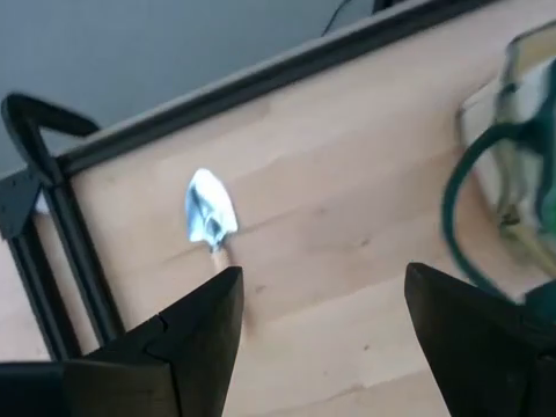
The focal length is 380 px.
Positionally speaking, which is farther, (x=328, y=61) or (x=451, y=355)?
(x=328, y=61)

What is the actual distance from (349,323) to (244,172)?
0.181 m

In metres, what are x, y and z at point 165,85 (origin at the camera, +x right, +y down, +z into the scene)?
(-0.384, -0.420, 1.285)

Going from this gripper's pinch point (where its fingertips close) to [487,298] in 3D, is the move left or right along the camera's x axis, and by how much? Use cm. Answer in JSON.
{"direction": "right", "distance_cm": 3.2}

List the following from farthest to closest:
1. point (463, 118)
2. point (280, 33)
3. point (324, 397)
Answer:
point (280, 33) > point (324, 397) > point (463, 118)

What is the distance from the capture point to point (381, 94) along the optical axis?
35.6cm

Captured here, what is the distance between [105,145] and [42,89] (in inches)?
48.22

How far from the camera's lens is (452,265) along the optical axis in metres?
0.351

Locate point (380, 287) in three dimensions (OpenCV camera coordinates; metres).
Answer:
(0.099, 0.077, 0.359)

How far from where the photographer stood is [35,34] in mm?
1346

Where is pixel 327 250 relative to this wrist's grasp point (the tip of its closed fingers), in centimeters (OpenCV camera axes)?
(3.5, 2.1, 25.6)

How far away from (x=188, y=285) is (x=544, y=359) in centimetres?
35.8

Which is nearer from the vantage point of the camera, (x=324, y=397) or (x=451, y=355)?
(x=451, y=355)

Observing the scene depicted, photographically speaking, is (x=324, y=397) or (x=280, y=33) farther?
(x=280, y=33)

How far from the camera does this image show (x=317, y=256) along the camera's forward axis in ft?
1.203

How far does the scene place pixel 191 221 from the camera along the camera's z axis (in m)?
0.382

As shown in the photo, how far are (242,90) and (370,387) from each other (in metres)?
0.313

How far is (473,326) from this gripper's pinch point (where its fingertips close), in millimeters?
45

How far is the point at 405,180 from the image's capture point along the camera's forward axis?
0.355 metres

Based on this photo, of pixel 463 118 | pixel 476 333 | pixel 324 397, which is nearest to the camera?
pixel 476 333

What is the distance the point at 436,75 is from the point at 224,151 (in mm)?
216

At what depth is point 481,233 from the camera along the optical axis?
34.7cm

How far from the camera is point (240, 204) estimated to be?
37.6cm

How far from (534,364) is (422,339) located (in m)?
0.039

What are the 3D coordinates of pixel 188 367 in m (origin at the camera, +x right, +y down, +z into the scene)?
(-0.015, 0.027, 0.064)

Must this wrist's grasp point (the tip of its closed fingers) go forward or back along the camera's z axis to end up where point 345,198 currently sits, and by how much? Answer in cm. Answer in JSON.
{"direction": "forward", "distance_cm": 25.4}

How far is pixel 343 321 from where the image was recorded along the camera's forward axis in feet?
1.195
